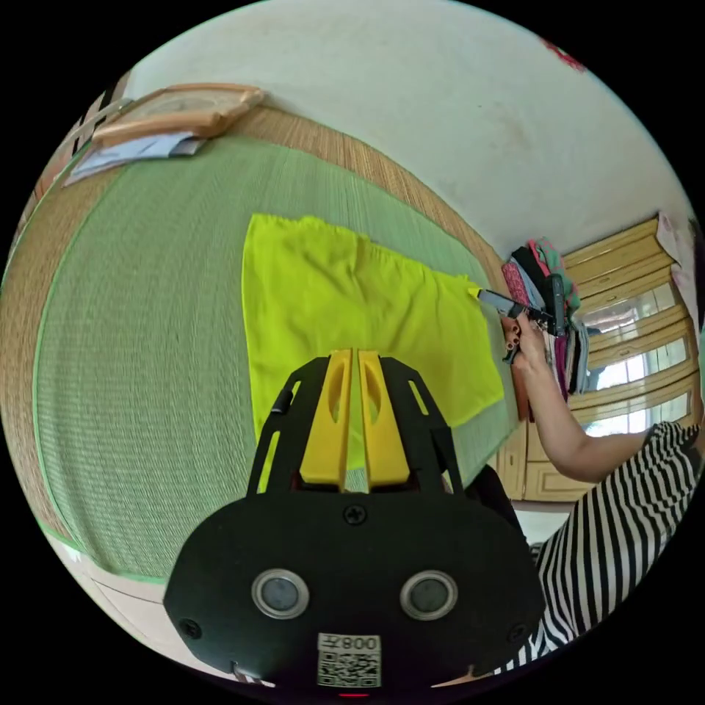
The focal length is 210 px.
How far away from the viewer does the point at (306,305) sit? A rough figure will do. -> Somewhere near 255 mm.
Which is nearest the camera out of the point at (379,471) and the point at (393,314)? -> The point at (379,471), I think.
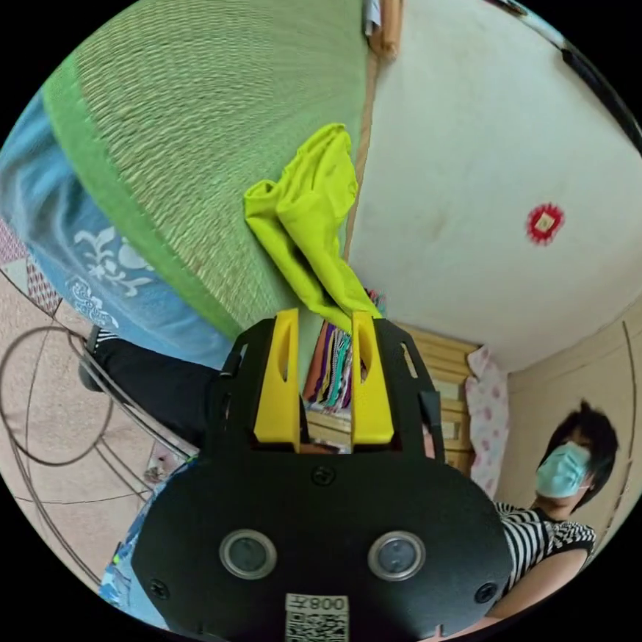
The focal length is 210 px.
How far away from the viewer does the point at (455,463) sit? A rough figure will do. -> Somewhere near 1580 mm.
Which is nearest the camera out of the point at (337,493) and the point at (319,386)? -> The point at (337,493), I think.
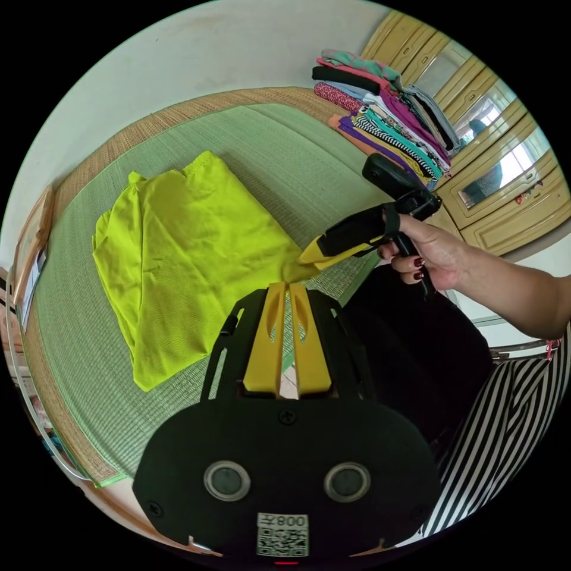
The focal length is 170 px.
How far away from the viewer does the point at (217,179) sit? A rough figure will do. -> Somewhere near 242 mm.
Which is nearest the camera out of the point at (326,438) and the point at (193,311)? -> The point at (326,438), I think.
